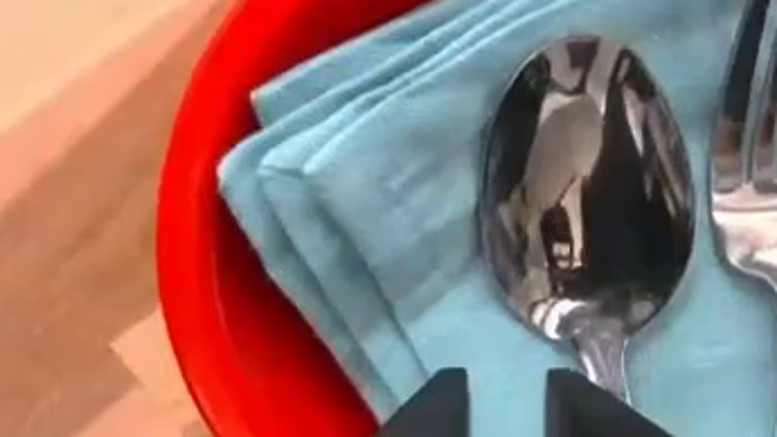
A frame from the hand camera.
straight-line distance the spoon at [586, 197] to the light blue napkin at [350, 183] (centimetres): 4
the light blue napkin at [350, 183] camera distance (centimetres): 13
the spoon at [586, 197] depth (centimetres): 14
